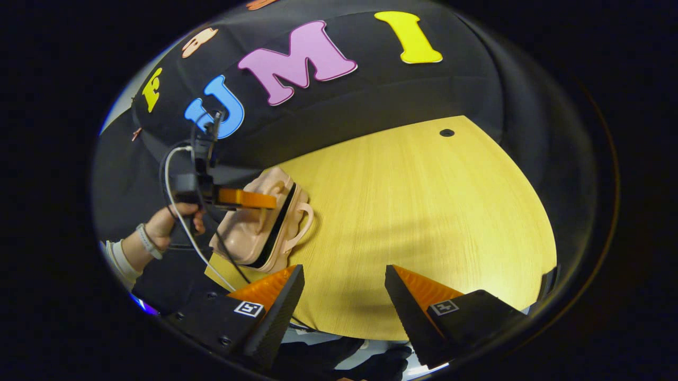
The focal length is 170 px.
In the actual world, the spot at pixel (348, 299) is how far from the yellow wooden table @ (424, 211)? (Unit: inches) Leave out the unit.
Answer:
10.3
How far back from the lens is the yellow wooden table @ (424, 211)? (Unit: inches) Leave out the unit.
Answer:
13.3
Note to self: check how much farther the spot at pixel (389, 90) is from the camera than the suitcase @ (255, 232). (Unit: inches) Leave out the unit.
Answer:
5.1
